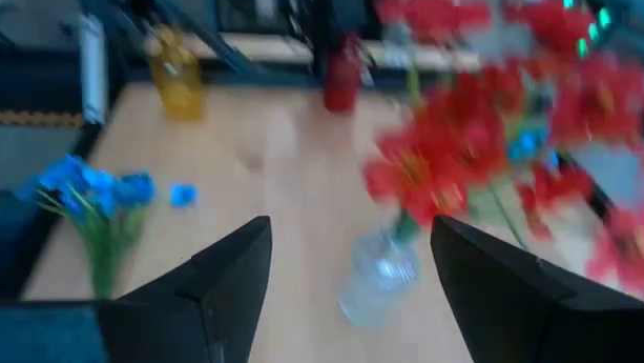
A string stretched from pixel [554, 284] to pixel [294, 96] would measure 58 cm.
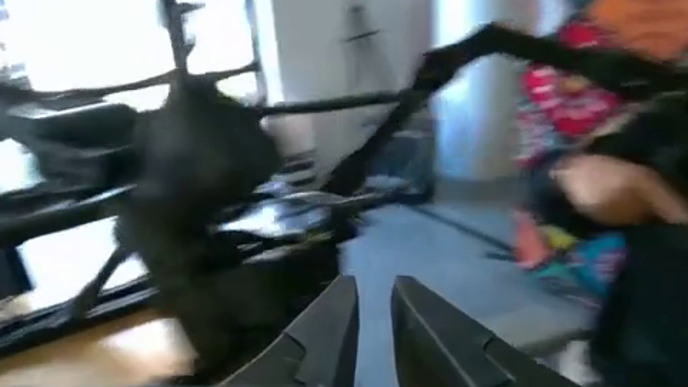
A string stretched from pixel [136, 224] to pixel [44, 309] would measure 53 cm.
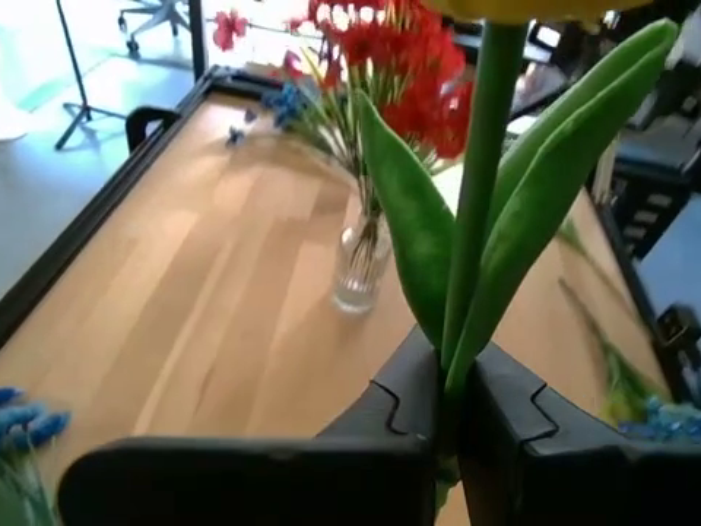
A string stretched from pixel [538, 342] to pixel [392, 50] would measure 39 cm.
